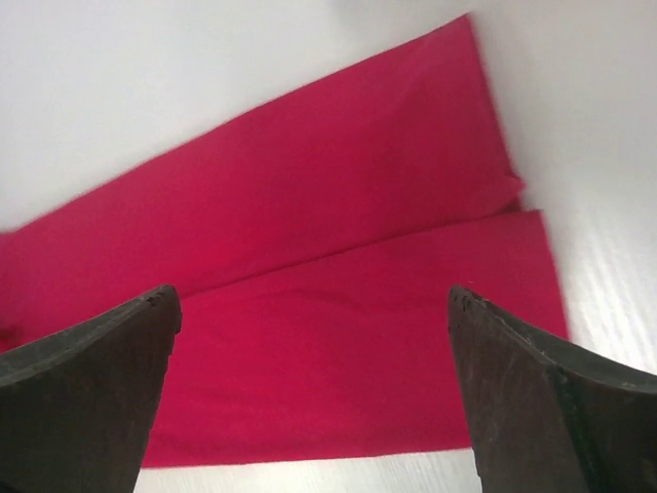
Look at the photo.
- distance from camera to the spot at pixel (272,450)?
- about 276 mm
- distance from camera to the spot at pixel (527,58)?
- about 210 mm
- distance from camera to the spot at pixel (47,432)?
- about 81 mm
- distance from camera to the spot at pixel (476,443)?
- about 118 mm
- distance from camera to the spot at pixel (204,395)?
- about 294 mm
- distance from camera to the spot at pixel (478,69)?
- about 216 mm
